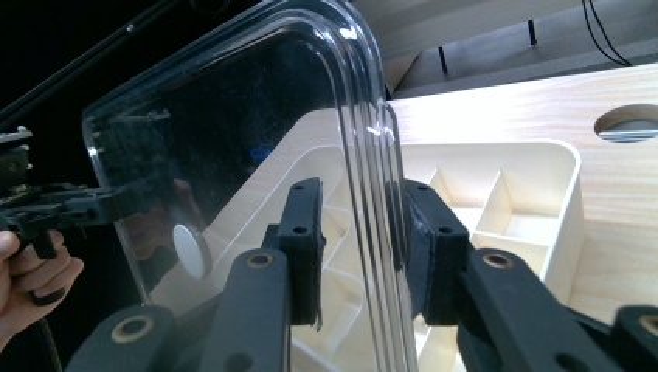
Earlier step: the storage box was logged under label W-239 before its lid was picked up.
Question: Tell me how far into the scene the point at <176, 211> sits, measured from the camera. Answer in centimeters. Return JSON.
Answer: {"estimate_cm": 25.9}

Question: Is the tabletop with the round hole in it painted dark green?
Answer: No, the tabletop is a pale wood-grain colour.

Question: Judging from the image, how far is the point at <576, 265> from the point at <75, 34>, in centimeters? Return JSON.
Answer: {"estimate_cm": 143.2}

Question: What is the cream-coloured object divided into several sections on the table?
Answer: A compartment tray

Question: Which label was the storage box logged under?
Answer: The storage box was logged under label W-239.

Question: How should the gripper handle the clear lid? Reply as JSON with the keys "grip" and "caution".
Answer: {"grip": "pinch the rim firmly but gently between both fingers", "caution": "avoid squeezing hard or bending it, as clear plastic can crack"}

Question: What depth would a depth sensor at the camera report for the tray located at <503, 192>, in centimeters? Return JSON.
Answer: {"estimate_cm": 27.4}

